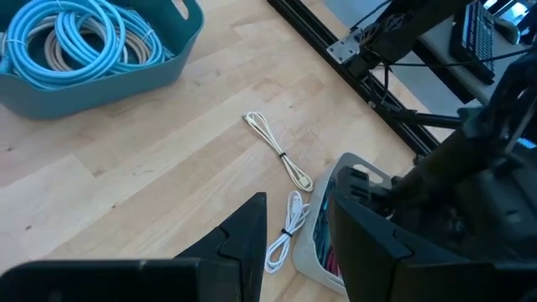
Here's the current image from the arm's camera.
Relative to the end effector, the blue bin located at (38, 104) falls on the left.
